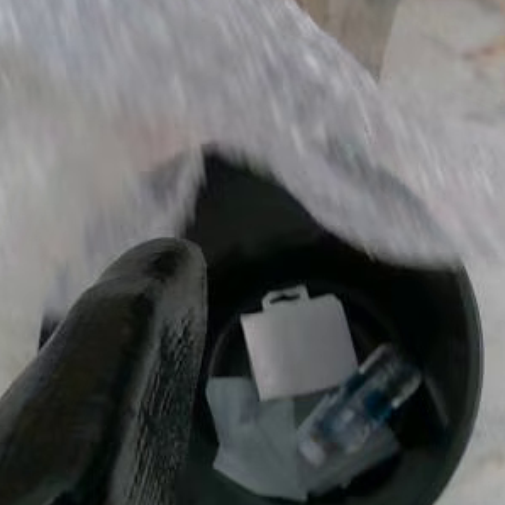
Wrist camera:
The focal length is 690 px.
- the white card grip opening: 102 millimeters
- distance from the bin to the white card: 287 millimeters
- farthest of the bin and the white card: The white card
